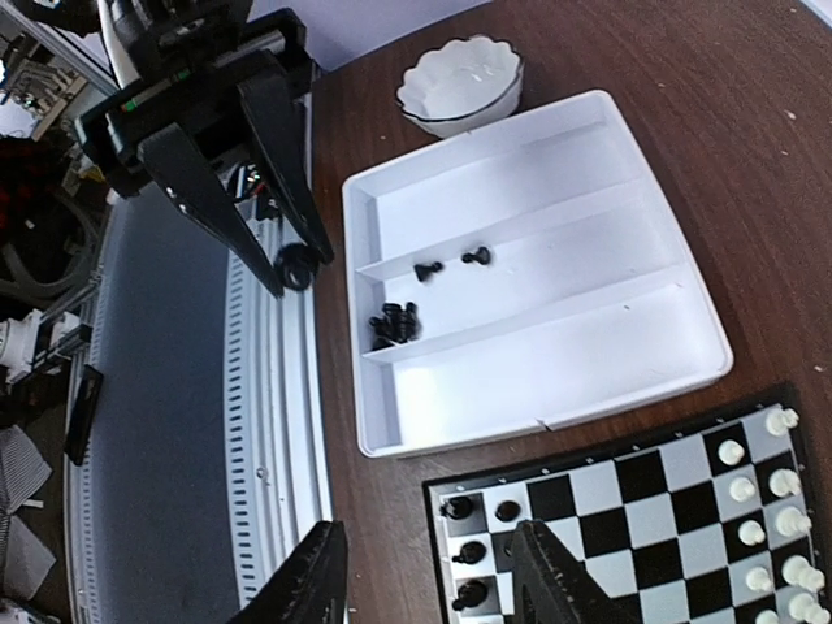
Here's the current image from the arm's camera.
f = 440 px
How far left or right of the fingertips is the white chessmen at (781, 421)? Answer in a sentence.
To be in line with the white chessmen at (781, 421), the fingertips should slide 0.235 metres right.
How far left or right of the fingertips is the checkered board at (642, 510)? Answer in a sentence.
To be in line with the checkered board at (642, 510), the fingertips should slide 0.144 metres right.
How far left or right of the fingertips is the white tray at (588, 321)? Answer in a sentence.
To be in line with the white tray at (588, 321), the fingertips should slide 0.124 metres right.
